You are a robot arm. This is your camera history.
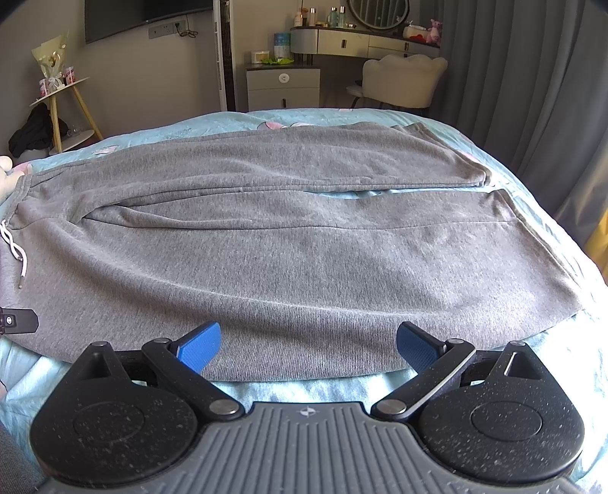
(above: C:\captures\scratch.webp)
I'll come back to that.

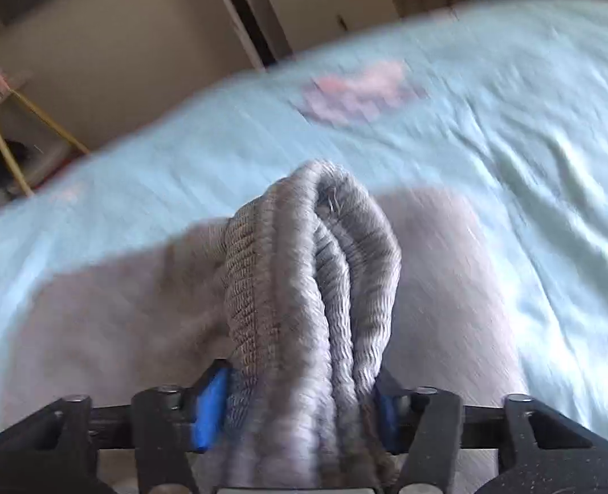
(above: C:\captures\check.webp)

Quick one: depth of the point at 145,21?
1580 mm.
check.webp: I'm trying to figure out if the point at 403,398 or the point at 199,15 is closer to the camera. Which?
The point at 403,398.
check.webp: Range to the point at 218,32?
1646 mm.
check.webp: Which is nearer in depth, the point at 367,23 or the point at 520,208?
The point at 520,208.
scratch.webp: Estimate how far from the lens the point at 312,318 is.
216 mm.
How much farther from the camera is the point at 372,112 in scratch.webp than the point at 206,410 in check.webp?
535 mm.
